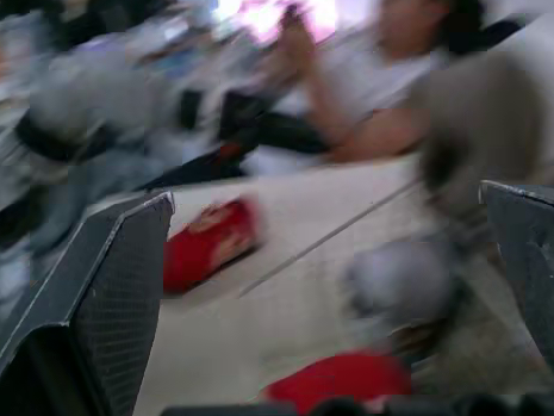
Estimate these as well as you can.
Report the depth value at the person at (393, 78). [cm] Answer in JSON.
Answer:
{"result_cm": 96.6}
